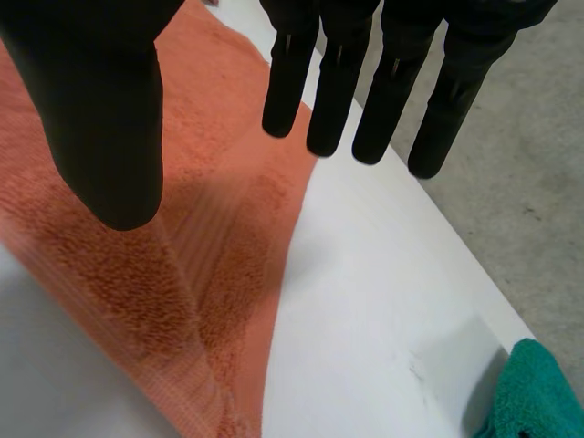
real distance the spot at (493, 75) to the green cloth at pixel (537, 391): 44.2 cm
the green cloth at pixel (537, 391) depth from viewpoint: 28.5 cm
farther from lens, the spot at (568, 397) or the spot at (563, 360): the spot at (563, 360)
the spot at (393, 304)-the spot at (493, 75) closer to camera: the spot at (393, 304)
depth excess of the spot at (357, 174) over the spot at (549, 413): 15.9 cm
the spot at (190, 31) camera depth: 31.2 cm
